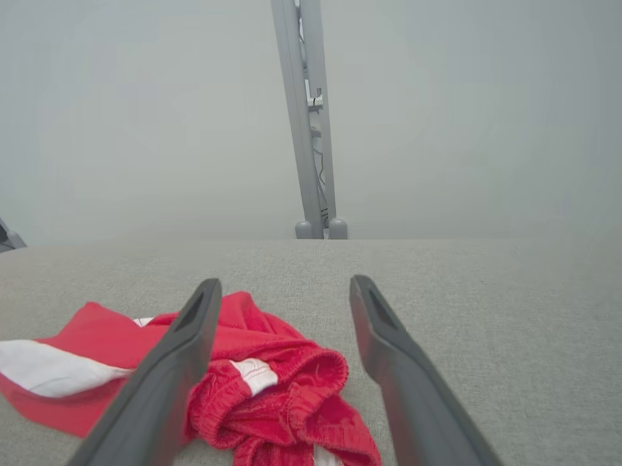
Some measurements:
Query: Check if the point at column 226, row 328 is closer to camera than the point at column 530, row 107. Write 1 for yes and 0 for no.
Result: 1
Query: i need the depth for the point at column 332, row 442
Result: ~6.7 inches
Query: Compare the depth of the point at column 240, row 419 and the point at column 243, row 207. Which is farther?
Result: the point at column 243, row 207
